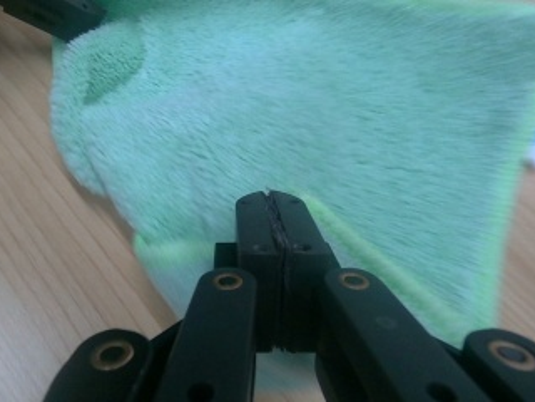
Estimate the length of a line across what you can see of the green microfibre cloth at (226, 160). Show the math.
Real size ≈ 19.9 cm
Edge pixels: (61, 153), (517, 175)
Apparent size = sqrt((517 - 61)^2 + (175 - 153)^2) = 457 px
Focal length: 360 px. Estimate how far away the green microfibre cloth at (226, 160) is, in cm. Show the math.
Depth = focal length * real size / apparent size = 360 * 19.9 / 457 = 15.7 cm
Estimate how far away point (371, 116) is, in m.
0.167
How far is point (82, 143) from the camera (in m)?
0.165
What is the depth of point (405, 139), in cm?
16.3
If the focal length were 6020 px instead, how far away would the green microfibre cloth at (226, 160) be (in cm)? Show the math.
Depth = focal length * real size / apparent size = 6020 * 19.9 / 457 = 262.1 cm
